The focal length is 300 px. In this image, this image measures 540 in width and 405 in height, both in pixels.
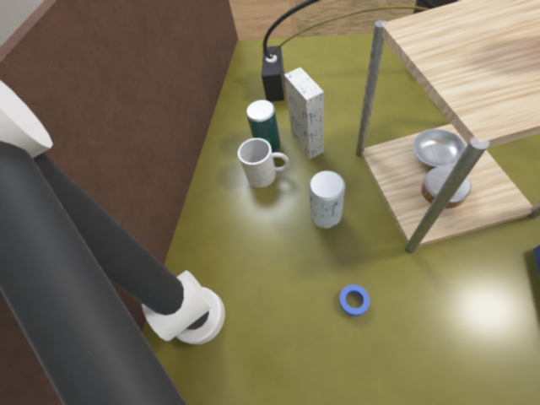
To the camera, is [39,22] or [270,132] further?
[270,132]

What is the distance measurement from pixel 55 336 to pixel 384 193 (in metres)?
0.605

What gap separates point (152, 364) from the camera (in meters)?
0.207

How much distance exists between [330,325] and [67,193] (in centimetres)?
45.9

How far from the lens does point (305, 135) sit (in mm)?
689

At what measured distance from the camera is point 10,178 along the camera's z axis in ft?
0.720

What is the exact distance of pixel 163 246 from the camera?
2.135 feet

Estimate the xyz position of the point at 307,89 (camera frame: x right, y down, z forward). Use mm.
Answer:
(75, -225, 603)

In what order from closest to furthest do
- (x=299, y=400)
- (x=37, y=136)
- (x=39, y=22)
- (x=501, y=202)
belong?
1. (x=37, y=136)
2. (x=39, y=22)
3. (x=299, y=400)
4. (x=501, y=202)

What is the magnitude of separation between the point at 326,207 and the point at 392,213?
0.537 ft

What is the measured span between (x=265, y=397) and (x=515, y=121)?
0.530 meters

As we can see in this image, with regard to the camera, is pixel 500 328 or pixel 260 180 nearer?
pixel 500 328

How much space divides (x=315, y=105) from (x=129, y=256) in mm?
444

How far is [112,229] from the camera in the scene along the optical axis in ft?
1.137

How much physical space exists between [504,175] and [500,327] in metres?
0.308

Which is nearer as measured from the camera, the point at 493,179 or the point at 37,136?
the point at 37,136

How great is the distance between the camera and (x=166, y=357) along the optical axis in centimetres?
56.1

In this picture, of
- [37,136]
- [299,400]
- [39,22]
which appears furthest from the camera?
[299,400]

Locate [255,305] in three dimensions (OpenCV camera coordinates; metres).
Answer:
(-0.028, 0.199, 0.585)

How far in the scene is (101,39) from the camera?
1.483ft

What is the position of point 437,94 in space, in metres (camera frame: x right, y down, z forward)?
(0.210, -0.136, 0.380)

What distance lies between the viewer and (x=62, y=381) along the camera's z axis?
18.5 cm

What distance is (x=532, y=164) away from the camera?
651 millimetres
